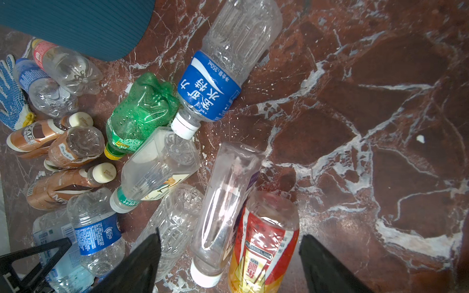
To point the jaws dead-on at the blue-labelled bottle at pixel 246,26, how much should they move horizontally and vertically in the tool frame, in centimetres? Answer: Move 2.0 cm to the right and 11.3 cm up to align with the blue-labelled bottle at pixel 246,26.
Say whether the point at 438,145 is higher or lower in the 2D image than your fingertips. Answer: The point at 438,145 is higher in the 2D image.
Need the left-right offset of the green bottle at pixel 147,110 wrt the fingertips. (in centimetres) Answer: Looks like 9.8 cm to the left.
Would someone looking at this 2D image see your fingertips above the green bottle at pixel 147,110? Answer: No.
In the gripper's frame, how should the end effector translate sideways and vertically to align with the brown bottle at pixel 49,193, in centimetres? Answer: Aligning the claw with the brown bottle at pixel 49,193 in gripper coordinates takes 30.7 cm to the left and 10.7 cm down.
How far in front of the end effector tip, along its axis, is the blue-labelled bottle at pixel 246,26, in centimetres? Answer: 12.6 cm from the fingertips.
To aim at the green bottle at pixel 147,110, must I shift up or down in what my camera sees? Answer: Up, in the image.
